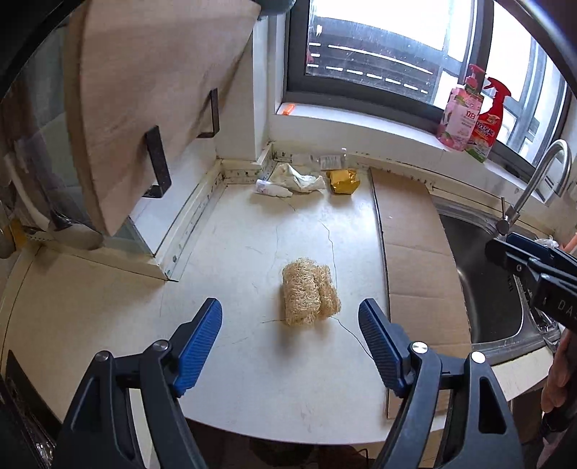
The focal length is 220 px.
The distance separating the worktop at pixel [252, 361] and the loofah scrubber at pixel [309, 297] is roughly 10.6 cm.
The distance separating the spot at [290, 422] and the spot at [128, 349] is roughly 23.6 cm.
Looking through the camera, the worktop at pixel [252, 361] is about 24.3 cm away.
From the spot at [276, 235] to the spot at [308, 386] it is 23.5 cm.
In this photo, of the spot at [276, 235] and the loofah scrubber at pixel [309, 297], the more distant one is the spot at [276, 235].
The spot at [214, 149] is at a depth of 42.0 cm.
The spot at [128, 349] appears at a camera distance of 22.8 cm.
